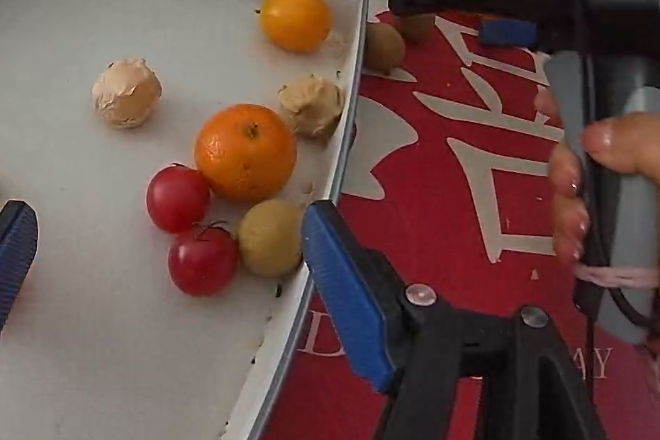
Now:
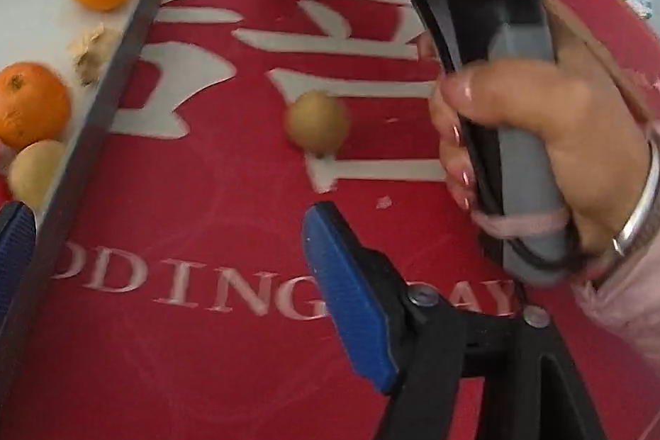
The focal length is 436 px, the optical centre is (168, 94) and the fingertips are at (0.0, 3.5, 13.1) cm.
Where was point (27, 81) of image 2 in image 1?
[263, 131]
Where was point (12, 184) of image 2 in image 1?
[245, 247]
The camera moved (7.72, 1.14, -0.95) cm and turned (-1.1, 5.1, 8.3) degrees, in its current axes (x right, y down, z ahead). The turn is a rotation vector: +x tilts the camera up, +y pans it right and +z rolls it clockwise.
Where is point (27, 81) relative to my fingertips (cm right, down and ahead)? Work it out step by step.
Same point in image 1: (263, 131)
Lens distortion: small
Corrected for the turn = (263, 131) rotated by (1.1, -5.1, -8.3) degrees = (227, 111)
Shift in x = 227 - 27 = 200 px
Pixels from centre = 227 - 168 = 59 px
Depth = (focal length · move right - pixels from centre · move ahead) / shift = (436 · 7.72 - 59 · (-0.95)) / 200 = (3365.92 - (-56.05)) / 200 = 3421.97 / 200 = 17.1 cm
Right of the camera ≈ -5.7 cm
Down from the camera ≈ -0.5 cm
Offset = (right, down, depth) - fingertips = (-5.7, -0.5, 17.1) - (0.0, 3.5, 13.1) = (-5.7, -4.0, 4.0) cm
Between the fingers? no
